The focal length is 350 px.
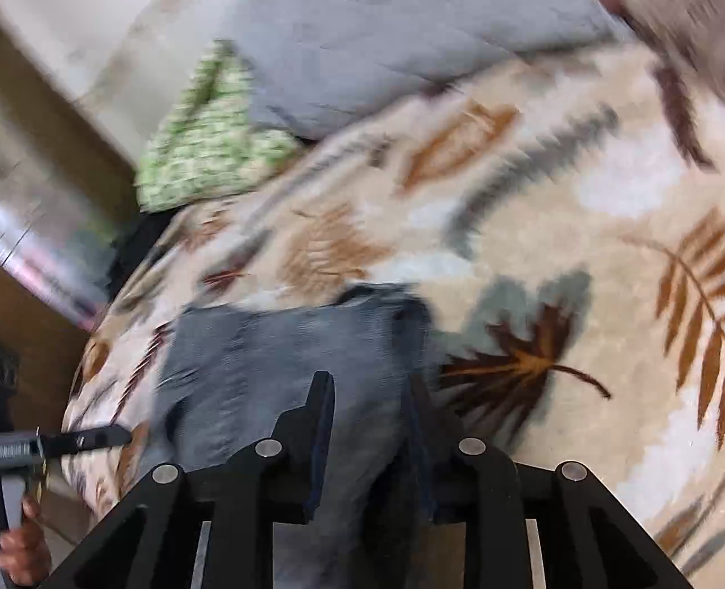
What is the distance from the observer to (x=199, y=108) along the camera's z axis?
2.027 ft

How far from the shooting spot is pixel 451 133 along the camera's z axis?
35.8cm

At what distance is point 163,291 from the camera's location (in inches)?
20.88

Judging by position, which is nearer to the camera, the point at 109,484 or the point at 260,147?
the point at 109,484

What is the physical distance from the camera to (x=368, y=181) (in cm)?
38.7

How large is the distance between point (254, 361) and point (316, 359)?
4.3 centimetres

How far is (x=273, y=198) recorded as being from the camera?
0.505m

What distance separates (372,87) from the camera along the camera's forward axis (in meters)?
0.452

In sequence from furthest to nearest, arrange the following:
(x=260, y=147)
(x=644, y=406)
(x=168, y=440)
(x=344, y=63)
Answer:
(x=260, y=147)
(x=344, y=63)
(x=168, y=440)
(x=644, y=406)

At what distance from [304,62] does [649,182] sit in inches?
19.32

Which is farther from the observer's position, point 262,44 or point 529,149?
point 262,44

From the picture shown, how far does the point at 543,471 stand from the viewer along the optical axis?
70 mm

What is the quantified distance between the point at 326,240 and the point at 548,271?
0.740 feet

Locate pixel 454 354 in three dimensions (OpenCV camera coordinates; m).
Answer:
(0.056, 0.037, 0.202)

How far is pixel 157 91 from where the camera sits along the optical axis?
90.2 centimetres

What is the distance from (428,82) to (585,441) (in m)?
0.489

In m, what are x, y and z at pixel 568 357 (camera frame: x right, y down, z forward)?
(0.114, 0.035, 0.164)

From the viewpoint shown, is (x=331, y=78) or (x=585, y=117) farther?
(x=331, y=78)

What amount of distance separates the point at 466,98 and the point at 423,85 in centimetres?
9.1

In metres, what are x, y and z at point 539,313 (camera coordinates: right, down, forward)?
(0.107, 0.012, 0.190)

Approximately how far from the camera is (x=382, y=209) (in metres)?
0.344

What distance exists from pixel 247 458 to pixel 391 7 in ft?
1.811

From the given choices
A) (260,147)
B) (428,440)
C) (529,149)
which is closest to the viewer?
(428,440)
